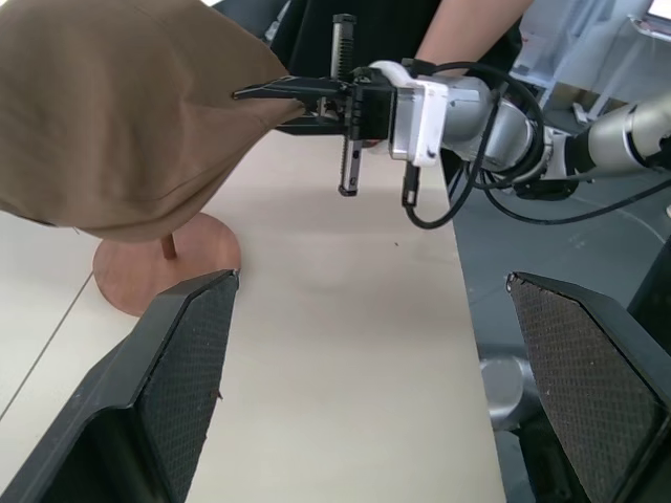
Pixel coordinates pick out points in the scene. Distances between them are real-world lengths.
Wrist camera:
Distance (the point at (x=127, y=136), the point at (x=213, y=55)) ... 7 centimetres
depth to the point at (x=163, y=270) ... 39 centimetres
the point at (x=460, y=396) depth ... 37 centimetres
